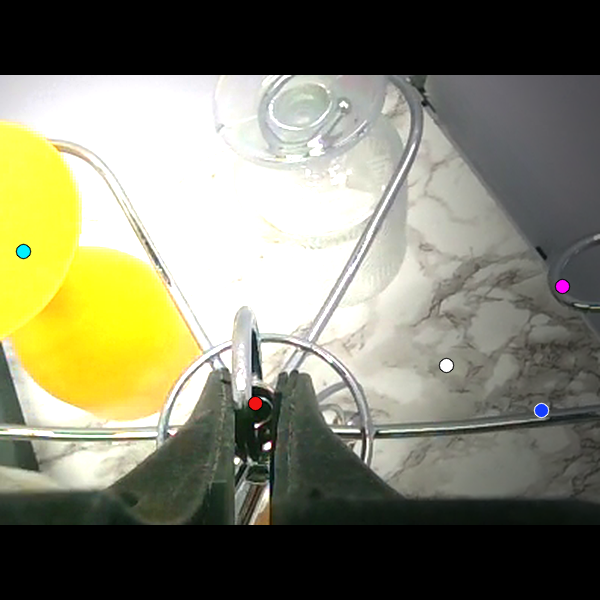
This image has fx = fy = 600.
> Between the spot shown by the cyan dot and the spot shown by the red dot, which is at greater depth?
spot shown by the cyan dot
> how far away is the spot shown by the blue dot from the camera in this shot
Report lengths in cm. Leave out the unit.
48.0
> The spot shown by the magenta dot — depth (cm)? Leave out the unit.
53.3
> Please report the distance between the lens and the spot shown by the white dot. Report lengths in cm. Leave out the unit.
50.2
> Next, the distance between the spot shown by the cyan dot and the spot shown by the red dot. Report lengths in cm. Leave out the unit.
8.7
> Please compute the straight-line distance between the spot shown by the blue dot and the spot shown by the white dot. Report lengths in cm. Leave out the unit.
8.3
